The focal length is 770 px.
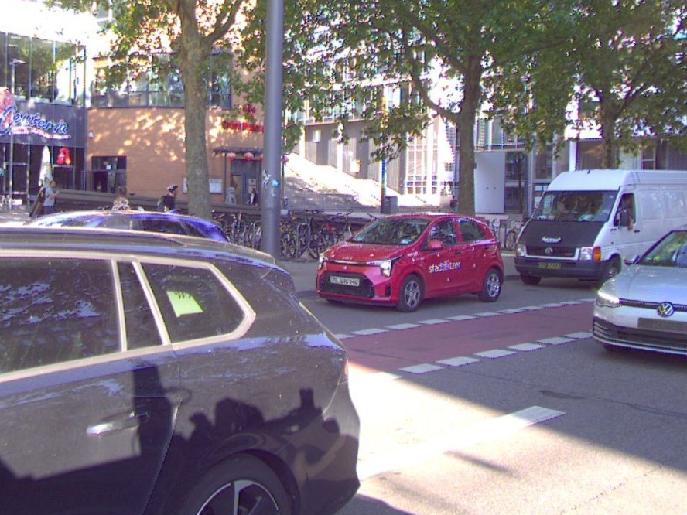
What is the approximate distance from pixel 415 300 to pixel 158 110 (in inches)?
1363

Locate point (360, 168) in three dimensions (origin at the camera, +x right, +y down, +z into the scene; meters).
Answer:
(1.50, -8.81, 79.70)

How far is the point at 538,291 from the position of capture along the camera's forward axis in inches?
600

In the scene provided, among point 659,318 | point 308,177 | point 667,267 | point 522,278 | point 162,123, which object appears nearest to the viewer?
point 659,318

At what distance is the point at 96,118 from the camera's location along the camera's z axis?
43.9 m

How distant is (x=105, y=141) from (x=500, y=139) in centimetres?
4146

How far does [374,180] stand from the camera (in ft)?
253

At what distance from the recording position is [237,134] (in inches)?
1768

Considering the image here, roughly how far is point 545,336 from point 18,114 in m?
38.1

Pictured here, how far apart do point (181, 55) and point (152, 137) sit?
86.7ft

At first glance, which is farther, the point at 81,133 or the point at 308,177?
the point at 308,177

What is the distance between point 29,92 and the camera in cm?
4122

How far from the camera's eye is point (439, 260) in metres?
12.5

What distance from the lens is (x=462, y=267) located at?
13009mm

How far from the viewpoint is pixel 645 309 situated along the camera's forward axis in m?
8.38

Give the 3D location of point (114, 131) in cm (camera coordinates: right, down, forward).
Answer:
(-1345, -712, 4362)

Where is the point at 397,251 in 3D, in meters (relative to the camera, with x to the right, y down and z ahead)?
(0.76, -0.10, 11.89)

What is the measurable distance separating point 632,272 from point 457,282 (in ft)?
13.8

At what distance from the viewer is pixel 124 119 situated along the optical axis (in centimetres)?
4348

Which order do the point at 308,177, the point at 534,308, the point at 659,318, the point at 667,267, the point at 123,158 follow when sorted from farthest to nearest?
the point at 308,177 > the point at 123,158 > the point at 534,308 > the point at 667,267 > the point at 659,318

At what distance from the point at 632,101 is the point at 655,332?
94.4 feet

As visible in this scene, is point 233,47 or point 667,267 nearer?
point 667,267

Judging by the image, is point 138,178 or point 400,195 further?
point 400,195
